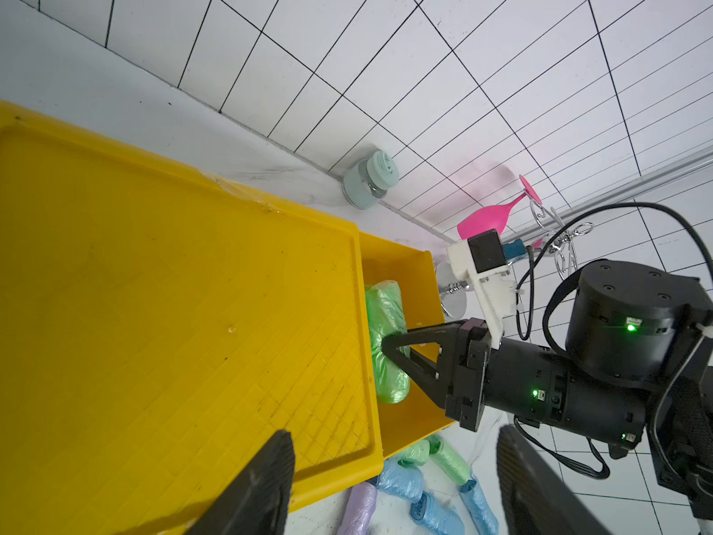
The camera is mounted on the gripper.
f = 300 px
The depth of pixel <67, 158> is 15.5 cm.
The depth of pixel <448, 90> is 47.7 cm.
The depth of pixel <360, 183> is 57.4 cm.
